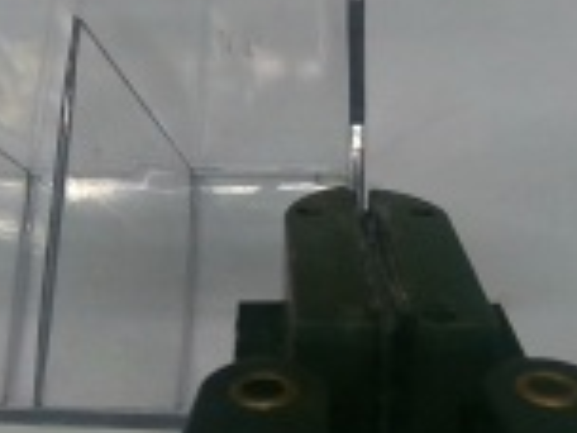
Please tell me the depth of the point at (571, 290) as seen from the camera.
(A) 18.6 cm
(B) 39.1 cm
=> (A) 18.6 cm
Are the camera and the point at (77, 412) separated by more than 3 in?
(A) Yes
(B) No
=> (A) Yes
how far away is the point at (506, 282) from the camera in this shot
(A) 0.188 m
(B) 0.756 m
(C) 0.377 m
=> (A) 0.188 m
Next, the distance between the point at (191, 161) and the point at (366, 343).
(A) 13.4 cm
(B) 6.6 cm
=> (A) 13.4 cm
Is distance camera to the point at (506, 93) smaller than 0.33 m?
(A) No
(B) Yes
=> (B) Yes
